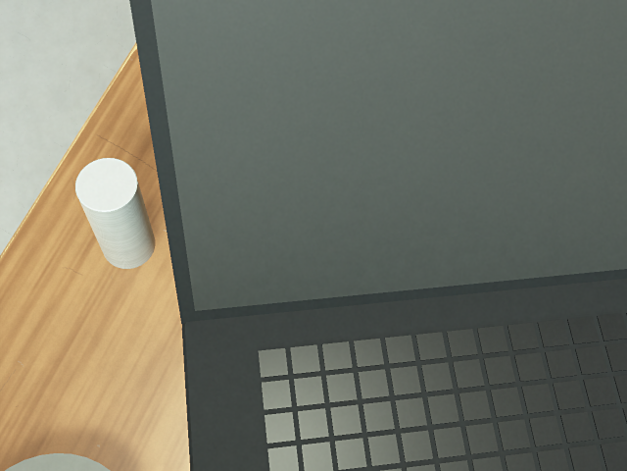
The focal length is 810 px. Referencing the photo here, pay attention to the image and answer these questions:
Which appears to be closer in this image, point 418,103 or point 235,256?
point 418,103

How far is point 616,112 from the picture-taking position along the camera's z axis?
0.422m

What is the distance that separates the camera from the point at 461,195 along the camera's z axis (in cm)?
44.7

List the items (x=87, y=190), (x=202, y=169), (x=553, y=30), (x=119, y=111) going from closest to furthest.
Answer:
(x=553, y=30) → (x=202, y=169) → (x=87, y=190) → (x=119, y=111)

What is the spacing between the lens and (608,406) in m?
0.478

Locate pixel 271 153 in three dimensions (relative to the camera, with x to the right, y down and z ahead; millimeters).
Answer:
(-21, -41, 410)

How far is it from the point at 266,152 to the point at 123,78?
20.5cm

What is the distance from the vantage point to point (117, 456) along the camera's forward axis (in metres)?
0.463

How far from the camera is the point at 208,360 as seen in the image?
0.477m

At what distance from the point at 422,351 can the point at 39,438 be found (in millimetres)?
227

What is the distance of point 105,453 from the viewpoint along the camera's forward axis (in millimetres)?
463

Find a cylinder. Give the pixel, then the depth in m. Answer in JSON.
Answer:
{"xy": [116, 212], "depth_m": 0.440}

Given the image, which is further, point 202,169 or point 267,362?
point 267,362

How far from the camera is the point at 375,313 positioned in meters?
0.495

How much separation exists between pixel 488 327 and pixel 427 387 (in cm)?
5.4

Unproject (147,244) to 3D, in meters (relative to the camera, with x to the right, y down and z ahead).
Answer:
(-0.102, 0.006, 0.498)

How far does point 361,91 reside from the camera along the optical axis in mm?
392

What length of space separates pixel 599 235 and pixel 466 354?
10.5 cm
